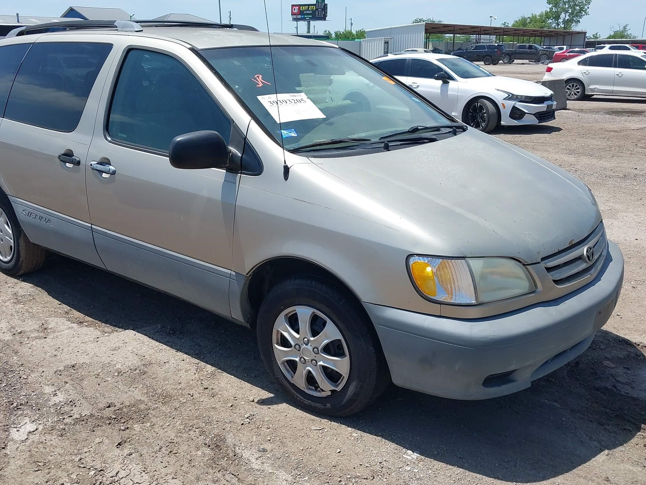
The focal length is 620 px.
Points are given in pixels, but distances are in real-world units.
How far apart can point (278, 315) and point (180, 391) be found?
0.78m

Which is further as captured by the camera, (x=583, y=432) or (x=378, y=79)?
(x=378, y=79)

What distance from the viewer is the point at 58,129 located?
13.4ft

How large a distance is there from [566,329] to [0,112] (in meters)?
4.18

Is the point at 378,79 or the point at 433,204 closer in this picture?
the point at 433,204

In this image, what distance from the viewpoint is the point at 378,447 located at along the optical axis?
3023 mm

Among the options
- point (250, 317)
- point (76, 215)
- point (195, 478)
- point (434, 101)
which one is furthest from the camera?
point (434, 101)

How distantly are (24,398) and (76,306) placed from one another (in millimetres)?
1247

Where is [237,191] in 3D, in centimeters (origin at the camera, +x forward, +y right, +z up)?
(320, -44, 26)

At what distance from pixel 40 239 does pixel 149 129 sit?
1.49 m

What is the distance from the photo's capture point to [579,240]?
313cm

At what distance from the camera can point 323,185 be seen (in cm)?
297

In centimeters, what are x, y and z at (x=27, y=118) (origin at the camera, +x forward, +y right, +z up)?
(436, -212, 89)

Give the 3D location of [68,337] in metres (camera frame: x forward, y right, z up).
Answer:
(4.08, -1.69, -0.63)

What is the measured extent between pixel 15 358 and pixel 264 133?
2.12 metres

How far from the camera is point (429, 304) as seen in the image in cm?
272

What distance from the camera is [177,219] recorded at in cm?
346

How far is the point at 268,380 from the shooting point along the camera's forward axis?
3.60 m

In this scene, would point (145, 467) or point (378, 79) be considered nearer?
point (145, 467)

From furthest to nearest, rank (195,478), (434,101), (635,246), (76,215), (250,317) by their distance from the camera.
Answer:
(434,101) > (635,246) > (76,215) > (250,317) > (195,478)

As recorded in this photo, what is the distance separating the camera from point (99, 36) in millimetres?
4041

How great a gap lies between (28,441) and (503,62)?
58.2m

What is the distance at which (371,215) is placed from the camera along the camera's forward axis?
2814 millimetres
